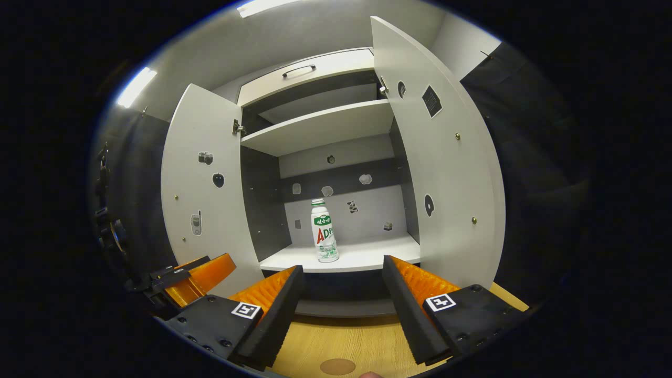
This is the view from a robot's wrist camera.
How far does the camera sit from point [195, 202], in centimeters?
Roughly 27 centimeters
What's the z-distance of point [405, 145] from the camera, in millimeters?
Roughly 343 millimeters
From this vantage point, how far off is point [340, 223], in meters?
Roughly 0.69 meters
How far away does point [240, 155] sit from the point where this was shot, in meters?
Roughly 0.45 meters
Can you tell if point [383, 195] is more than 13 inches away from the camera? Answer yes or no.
Yes
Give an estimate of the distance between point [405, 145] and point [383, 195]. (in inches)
Roughly 13 inches
